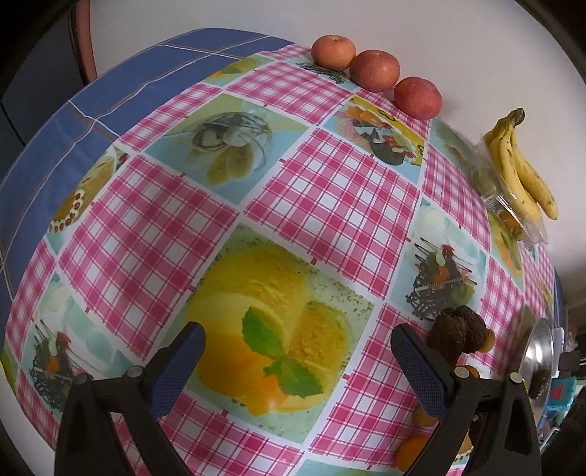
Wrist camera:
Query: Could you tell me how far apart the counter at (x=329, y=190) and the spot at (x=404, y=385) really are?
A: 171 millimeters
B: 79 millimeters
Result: A: 171 millimeters
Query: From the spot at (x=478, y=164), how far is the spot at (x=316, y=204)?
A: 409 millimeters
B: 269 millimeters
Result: B: 269 millimeters
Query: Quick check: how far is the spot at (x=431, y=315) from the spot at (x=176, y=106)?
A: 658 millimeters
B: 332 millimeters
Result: B: 332 millimeters
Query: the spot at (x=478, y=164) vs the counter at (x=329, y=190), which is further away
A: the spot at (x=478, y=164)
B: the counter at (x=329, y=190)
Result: A: the spot at (x=478, y=164)
